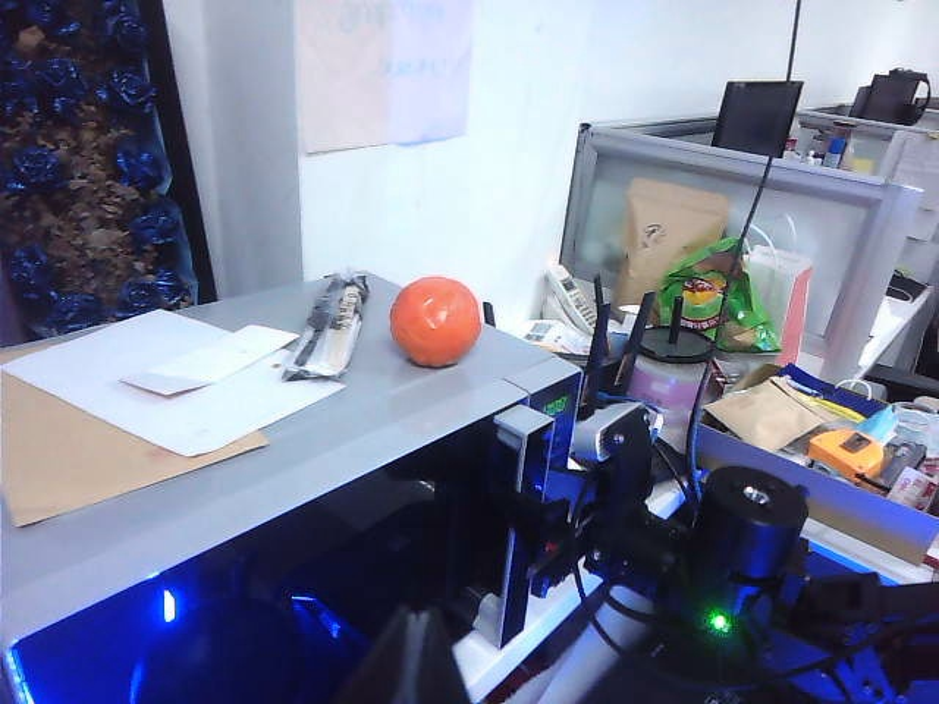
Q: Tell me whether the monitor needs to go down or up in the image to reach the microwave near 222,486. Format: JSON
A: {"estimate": "down"}
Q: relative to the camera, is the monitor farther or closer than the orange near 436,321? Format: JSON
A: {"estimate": "farther"}
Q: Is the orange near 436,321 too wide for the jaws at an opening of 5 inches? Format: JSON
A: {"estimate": false}
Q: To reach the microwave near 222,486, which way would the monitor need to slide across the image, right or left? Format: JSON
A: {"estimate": "left"}
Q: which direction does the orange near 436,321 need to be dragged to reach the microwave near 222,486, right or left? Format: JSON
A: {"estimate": "left"}
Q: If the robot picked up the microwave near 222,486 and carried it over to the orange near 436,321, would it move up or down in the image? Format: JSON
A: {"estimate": "up"}
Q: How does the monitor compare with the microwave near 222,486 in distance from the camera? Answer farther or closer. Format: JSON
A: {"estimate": "farther"}
